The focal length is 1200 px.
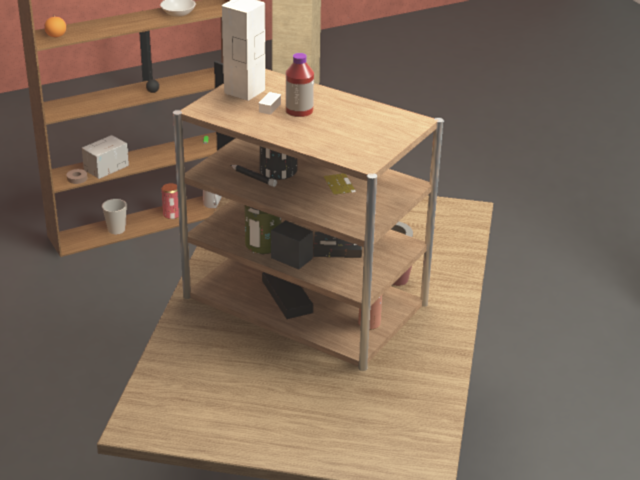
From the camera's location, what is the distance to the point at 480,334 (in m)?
3.97

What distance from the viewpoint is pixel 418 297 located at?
2.96m

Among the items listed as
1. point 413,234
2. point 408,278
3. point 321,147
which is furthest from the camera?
point 413,234

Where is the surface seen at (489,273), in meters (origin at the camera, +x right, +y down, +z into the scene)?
(0.604, 0.119, 4.269)

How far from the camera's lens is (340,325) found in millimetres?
2857

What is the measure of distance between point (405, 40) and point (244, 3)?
337.0 centimetres

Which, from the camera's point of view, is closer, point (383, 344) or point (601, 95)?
point (383, 344)

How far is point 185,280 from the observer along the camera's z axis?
2932mm

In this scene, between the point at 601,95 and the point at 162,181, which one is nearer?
the point at 162,181

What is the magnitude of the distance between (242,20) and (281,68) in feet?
8.08

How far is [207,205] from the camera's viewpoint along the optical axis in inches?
180.68

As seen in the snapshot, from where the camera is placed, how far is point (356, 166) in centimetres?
250.1

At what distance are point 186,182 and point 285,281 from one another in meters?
0.37

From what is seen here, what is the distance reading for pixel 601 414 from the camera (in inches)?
143.73

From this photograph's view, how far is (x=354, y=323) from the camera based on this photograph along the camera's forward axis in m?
2.86

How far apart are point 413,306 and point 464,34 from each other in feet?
11.03

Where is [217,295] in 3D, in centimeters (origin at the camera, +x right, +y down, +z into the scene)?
(-25.2, 13.7, 294.9)

